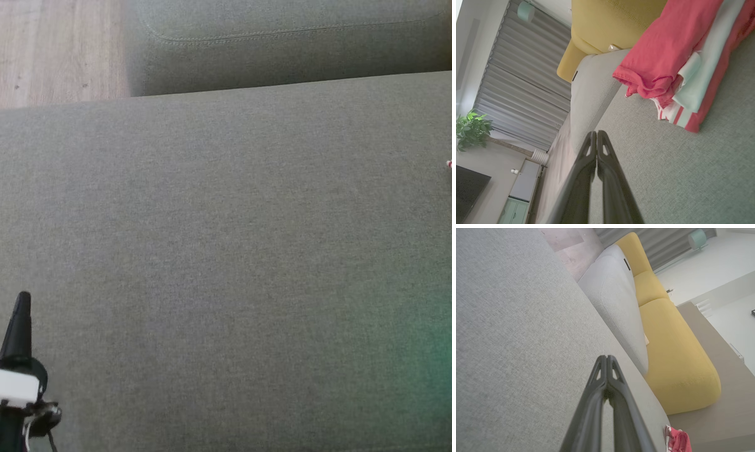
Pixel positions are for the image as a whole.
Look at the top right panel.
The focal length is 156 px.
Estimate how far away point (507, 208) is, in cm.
211.8
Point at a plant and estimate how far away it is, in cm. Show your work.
Location: (470, 130)
Opposite edges: (463, 151), (478, 114)
Apparent size = sqrt((478 - 463)**2 + (151 - 114)**2) = 40 px
True size ~ 78.3 cm
Depth = focal length * true size / apparent size = 156 * 78.3 / 40 = 305.4 cm
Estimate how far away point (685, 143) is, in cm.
17.0
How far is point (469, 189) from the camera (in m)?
2.301
